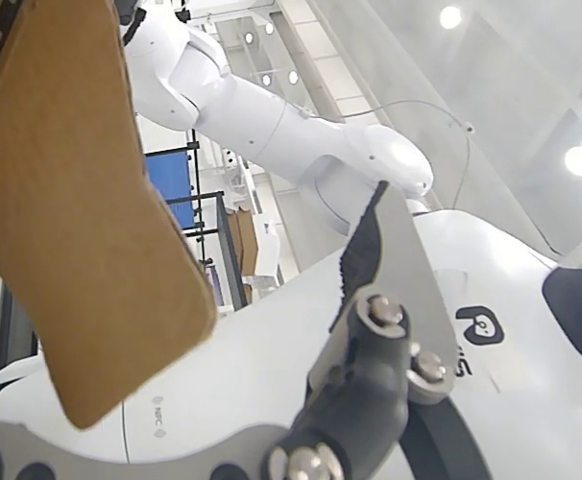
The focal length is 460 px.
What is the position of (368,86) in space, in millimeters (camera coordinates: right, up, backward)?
(896, 1752, -5588)

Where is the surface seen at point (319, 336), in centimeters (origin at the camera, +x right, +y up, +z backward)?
(2.4, -8.9, -47.9)

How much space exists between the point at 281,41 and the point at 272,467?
641.3cm

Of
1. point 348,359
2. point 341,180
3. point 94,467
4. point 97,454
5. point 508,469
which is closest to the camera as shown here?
point 94,467

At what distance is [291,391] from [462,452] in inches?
15.62

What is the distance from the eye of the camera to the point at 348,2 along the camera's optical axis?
5341mm

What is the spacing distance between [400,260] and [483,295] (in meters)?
0.37

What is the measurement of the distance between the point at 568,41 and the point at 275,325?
438.8 centimetres

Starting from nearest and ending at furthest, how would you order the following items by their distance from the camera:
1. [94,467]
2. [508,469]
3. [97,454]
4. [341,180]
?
[94,467] → [508,469] → [97,454] → [341,180]

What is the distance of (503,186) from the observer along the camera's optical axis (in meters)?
4.82

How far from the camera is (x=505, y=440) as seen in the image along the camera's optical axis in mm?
407

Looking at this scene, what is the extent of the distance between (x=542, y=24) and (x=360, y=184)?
170.01 inches

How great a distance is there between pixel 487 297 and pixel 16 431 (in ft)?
1.44

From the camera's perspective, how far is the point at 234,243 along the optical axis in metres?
2.16

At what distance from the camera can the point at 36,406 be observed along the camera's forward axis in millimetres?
501

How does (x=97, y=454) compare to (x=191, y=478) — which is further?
(x=97, y=454)

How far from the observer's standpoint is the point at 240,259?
217.1 cm

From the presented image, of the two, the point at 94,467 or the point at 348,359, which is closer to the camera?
the point at 94,467

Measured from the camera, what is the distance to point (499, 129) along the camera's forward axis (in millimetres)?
4772

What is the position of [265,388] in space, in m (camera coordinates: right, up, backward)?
(-0.026, -0.142, -0.482)

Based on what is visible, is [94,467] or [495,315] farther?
[495,315]

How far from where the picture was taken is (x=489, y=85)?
4.67 m

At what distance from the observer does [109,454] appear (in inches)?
18.70
